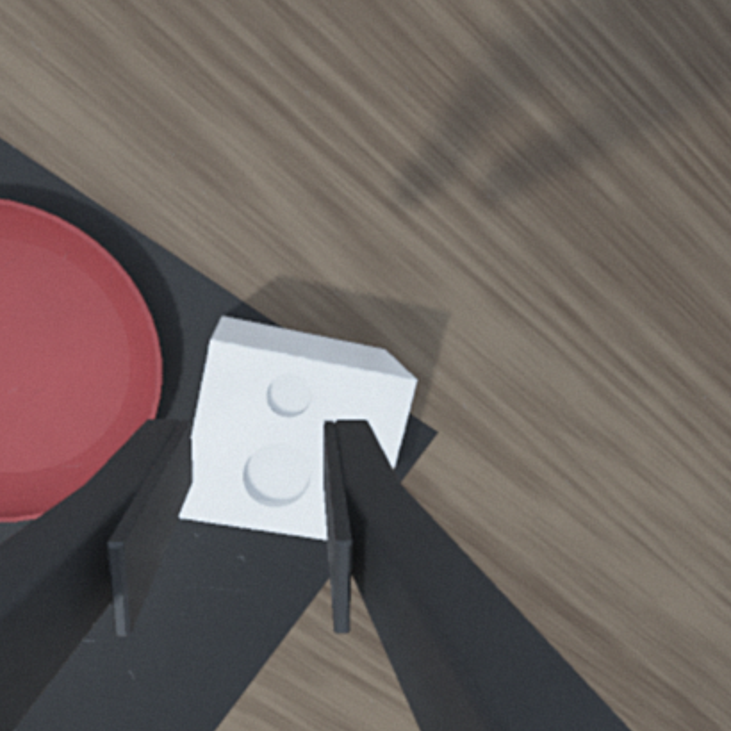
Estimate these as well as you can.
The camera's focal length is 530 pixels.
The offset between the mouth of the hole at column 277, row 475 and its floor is 0.2 inches.
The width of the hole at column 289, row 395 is 0.7 inches.
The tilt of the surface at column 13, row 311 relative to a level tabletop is 0°.
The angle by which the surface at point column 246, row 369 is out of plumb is 90°.
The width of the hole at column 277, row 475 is 1.1 inches.
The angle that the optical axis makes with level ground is 72°.
